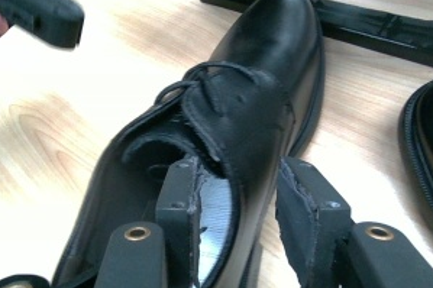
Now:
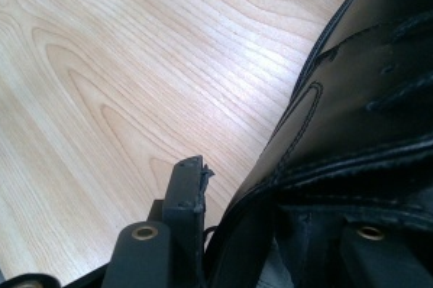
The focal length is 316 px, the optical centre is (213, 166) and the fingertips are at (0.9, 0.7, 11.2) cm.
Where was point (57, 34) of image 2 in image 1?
[27, 107]
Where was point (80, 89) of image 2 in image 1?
[42, 142]
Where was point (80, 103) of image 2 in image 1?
[42, 152]
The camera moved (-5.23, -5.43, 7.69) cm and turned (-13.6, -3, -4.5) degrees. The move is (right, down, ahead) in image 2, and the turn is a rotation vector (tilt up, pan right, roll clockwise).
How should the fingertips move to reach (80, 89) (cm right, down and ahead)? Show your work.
Match in image 1: (42, 142)
Lens distortion: small
With the camera's turn undone = (42, 142) rotated by (13.6, 3, 4.5) degrees = (60, 52)
Parallax in y = 52 − 89 = -37 px
Pixels from centre = 52 − 166 = -114 px
Depth = (focal length × move down − pixels from centre × move ahead) ÷ parallax = (316 × (-5.43) − (-114) × 7.69) ÷ (-37) = (-1715.88 − (-876.66)) ÷ (-37) = -839.22 ÷ (-37) = 22.7 cm
Right of the camera = (x − centre x) × depth ÷ focal length = (80 − 213) × 22.7 ÷ 316 = -9.6 cm
Down from the camera = (y − centre y) × depth ÷ focal length = (89 − 166) × 22.7 ÷ 316 = -5.5 cm
Offset = (right, down, depth) − fingertips = (-9.6, -5.5, 22.7) − (0.9, 0.7, 11.2) = (-10.5, -6.2, 11.5) cm
Would the fingertips close on that exact spot? no
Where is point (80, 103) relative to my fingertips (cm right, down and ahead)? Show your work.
Match in image 1: (42, 152)
Lens distortion: small
With the camera's turn undone = (42, 152) rotated by (13.6, 3, 4.5) degrees = (60, 63)
Parallax in y = 63 − 103 = -40 px
Pixels from centre = 63 − 166 = -103 px
Depth = (focal length × move down − pixels from centre × move ahead) ÷ parallax = (316 × (-5.43) − (-103) × 7.69) ÷ (-40) = (-1715.88 − (-792.07)) ÷ (-40) = -923.81 ÷ (-40) = 23.1 cm
Right of the camera = (x − centre x) × depth ÷ focal length = (80 − 213) × 23.1 ÷ 316 = -9.7 cm
Down from the camera = (y − centre y) × depth ÷ focal length = (103 − 166) × 23.1 ÷ 316 = -4.6 cm
Offset = (right, down, depth) − fingertips = (-9.7, -4.6, 23.1) − (0.9, 0.7, 11.2) = (-10.6, -5.3, 11.9) cm
Would the fingertips close on that exact spot? no
